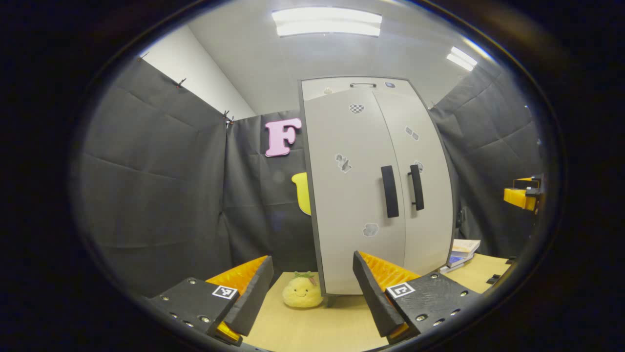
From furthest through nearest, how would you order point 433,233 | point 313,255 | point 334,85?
point 313,255
point 334,85
point 433,233

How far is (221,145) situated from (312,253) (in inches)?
48.28

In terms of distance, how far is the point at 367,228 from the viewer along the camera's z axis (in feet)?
1.666

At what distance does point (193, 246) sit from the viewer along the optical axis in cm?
63.7

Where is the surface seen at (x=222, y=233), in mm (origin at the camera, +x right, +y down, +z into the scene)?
(-654, 452, 929)

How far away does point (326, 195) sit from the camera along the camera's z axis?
0.553m

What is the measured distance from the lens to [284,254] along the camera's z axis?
1048mm

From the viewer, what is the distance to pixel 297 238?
1.074 meters

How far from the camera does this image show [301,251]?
1.055m

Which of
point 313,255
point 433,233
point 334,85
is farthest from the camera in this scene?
point 313,255

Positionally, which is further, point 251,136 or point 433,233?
point 251,136

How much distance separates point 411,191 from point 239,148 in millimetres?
1285

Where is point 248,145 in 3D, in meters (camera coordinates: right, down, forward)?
(-0.558, -0.317, 1.243)

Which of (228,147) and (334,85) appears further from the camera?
(228,147)

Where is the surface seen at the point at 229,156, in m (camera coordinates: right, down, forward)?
(-0.701, -0.211, 1.174)

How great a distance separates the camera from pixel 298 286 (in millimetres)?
596

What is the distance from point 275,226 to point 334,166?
2.586 ft

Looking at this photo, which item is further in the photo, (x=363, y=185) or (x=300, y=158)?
(x=300, y=158)

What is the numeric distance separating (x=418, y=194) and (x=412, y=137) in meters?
0.276

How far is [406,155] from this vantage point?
0.529m

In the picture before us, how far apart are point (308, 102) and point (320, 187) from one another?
433mm

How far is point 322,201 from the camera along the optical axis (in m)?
0.555

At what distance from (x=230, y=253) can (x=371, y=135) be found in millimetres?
1235
